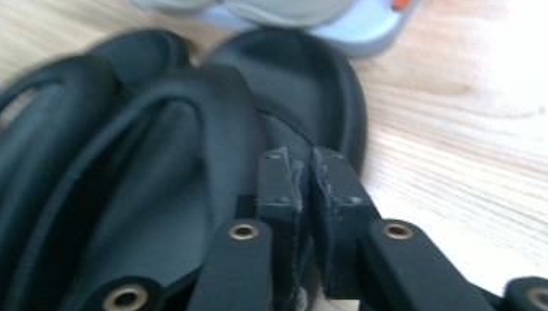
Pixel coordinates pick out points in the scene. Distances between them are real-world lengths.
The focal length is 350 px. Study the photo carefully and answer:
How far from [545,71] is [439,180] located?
80mm

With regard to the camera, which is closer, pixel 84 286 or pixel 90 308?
pixel 90 308

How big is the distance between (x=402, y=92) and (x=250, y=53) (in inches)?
3.43

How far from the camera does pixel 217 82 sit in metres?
0.141

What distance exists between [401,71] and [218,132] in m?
0.120

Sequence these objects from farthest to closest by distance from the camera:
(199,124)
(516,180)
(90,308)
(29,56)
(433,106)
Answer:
(29,56)
(433,106)
(516,180)
(199,124)
(90,308)

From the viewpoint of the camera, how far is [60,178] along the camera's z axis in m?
0.151

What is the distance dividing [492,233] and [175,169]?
142 mm

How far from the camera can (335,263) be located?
0.079 m

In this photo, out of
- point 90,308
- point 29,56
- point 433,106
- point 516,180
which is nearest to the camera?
point 90,308

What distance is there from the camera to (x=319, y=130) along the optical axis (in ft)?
0.550

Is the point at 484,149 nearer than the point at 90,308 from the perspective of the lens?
No

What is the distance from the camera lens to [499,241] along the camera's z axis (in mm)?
139

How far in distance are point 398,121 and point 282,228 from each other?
124 millimetres

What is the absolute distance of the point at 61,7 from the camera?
335 millimetres

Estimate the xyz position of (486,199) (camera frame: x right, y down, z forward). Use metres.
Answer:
(0.091, 0.019, 0.148)

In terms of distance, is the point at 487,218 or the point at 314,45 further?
the point at 314,45

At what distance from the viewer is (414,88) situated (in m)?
0.186

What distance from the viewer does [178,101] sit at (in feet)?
0.471

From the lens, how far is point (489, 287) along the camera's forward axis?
0.432ft

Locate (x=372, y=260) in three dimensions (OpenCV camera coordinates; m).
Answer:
(0.019, 0.021, 0.068)

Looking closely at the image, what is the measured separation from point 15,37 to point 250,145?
33.0cm

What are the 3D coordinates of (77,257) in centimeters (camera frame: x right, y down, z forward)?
(-8.9, 4.6, 15.6)
